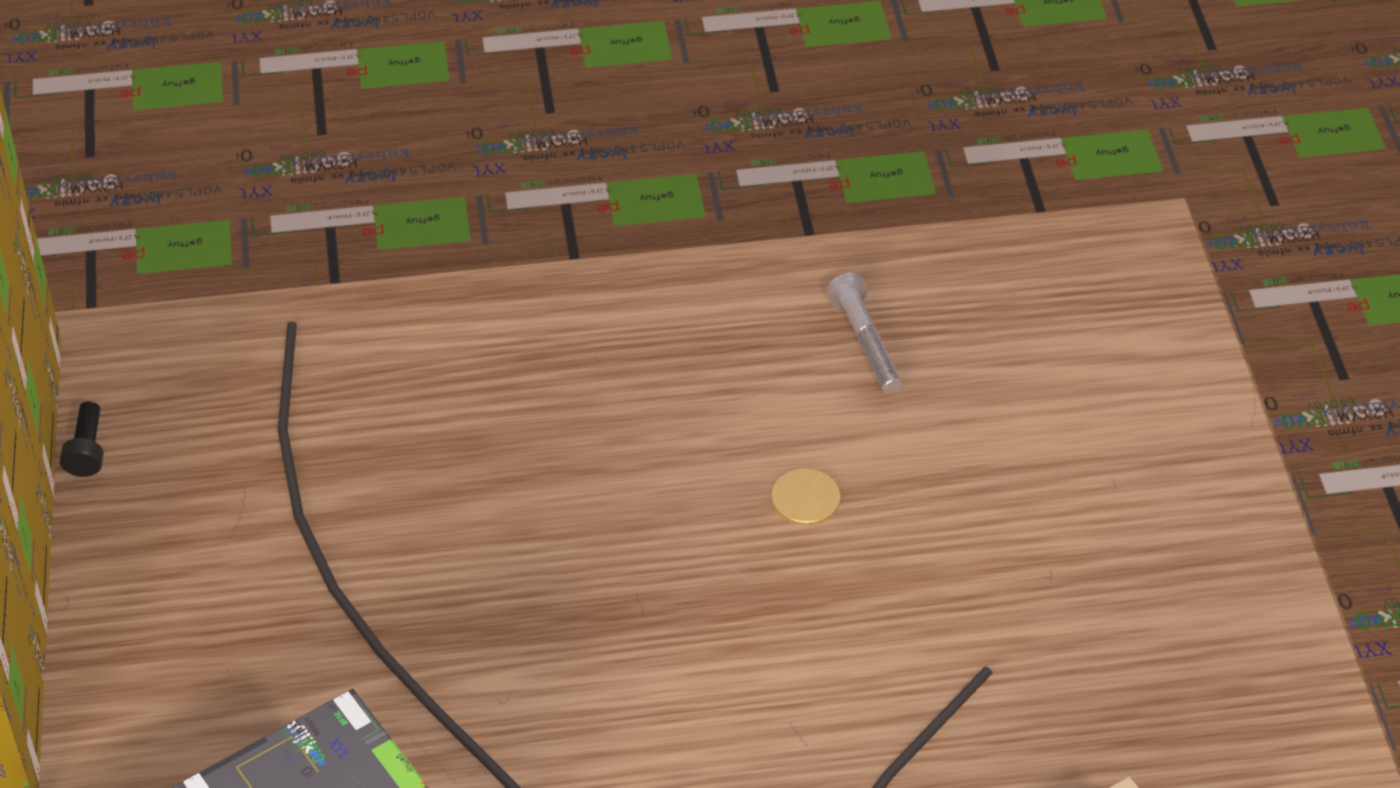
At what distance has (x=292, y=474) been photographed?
1019 mm

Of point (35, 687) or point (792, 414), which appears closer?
point (35, 687)

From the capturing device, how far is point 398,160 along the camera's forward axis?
2.218 meters

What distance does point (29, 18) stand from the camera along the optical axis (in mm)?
2325

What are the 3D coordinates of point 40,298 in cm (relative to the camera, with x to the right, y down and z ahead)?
(-24.1, -3.5, 102.2)

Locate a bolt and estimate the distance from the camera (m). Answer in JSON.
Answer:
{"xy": [851, 301], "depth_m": 1.068}

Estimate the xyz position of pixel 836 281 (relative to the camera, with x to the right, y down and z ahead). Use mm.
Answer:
(52, -43, 1071)

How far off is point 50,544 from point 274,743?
0.667ft

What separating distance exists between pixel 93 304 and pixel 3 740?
1254 mm

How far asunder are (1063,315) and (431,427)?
24.7cm

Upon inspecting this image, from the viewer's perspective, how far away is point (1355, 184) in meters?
2.210

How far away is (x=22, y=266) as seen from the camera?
0.986 meters

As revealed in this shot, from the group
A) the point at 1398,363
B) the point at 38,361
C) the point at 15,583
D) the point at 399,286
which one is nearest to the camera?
the point at 15,583

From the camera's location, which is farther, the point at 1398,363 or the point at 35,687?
the point at 1398,363

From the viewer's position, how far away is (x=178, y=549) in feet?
3.282

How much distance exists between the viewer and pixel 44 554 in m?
0.984

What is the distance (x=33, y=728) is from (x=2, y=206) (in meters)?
0.177

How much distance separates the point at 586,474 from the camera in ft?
3.362
